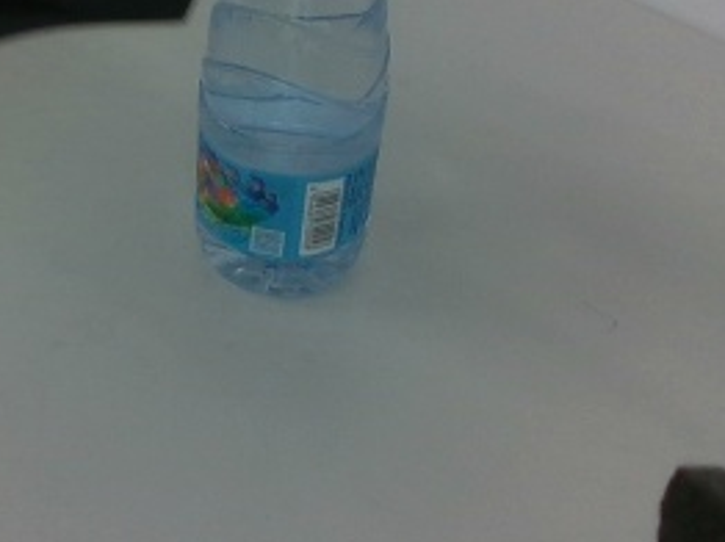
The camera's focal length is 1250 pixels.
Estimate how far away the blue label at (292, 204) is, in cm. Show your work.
Actual size ≈ 6.0 cm
Edges: (198, 197), (369, 211)
Size in the image = sqrt((369 - 198)^2 + (211 - 197)^2) = 172 px
Distance from the camera = focal length * actual size / size in the image = 1250 * 6.0 / 172 = 43.6 cm
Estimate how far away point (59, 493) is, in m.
0.393
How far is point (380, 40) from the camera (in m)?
0.399
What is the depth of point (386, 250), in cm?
48.1
